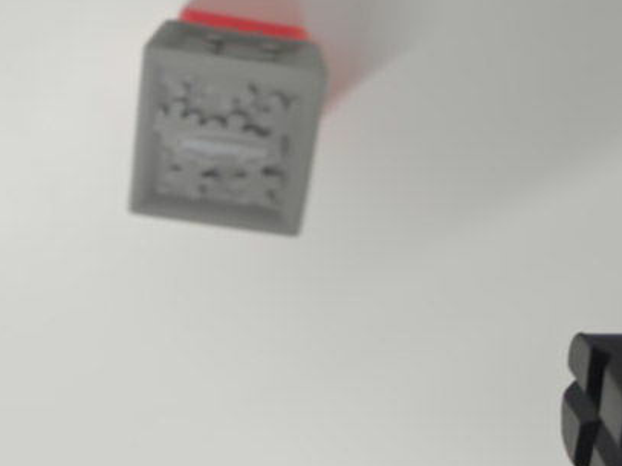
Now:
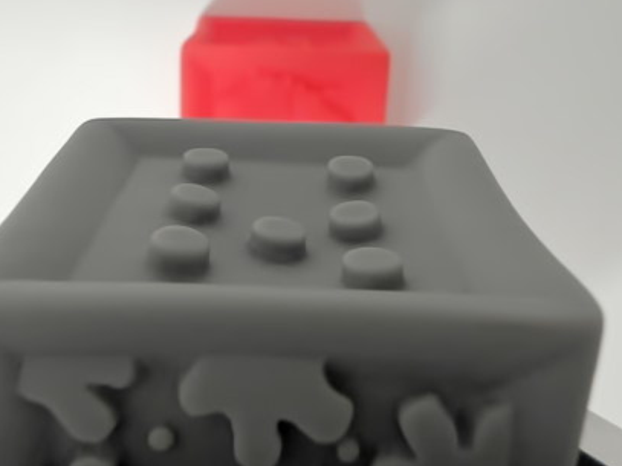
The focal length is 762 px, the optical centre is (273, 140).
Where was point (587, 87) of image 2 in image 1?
[462, 94]
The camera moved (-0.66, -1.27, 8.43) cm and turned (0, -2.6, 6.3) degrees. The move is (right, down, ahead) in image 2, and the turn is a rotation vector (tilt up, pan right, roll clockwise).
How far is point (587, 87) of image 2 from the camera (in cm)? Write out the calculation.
Match in image 1: (462, 94)
Lens distortion: small
Corrected for the turn = (462, 94) rotated by (0, 2.6, -6.3) degrees = (493, 71)
Parallax in x = 493 - 587 = -94 px
Pixels from centre = 493 - 273 = 220 px
Depth = (focal length × move right - pixels from centre × move ahead) / parallax = (762 × (-0.66) - 220 × 8.43) / (-94) = (-502.92 - 1854.6) / (-94) = -2357.52 / (-94) = 25.1 cm
